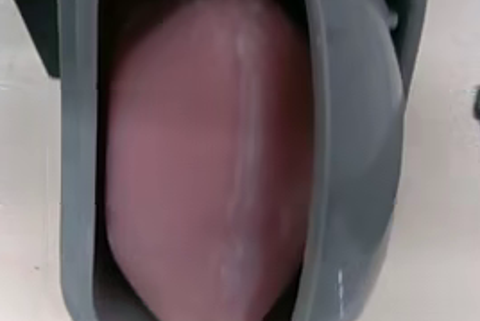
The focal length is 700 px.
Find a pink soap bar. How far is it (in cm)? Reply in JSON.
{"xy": [208, 106], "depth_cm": 6.8}
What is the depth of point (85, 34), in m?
0.08
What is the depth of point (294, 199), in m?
0.07
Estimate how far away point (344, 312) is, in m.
0.07
